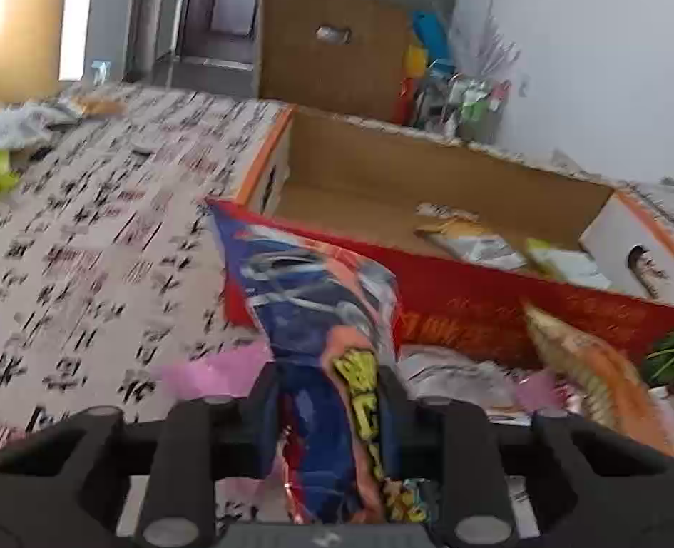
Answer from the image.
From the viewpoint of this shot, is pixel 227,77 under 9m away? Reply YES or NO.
YES

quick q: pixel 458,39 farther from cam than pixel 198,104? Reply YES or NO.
YES

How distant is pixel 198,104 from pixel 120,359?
0.49m

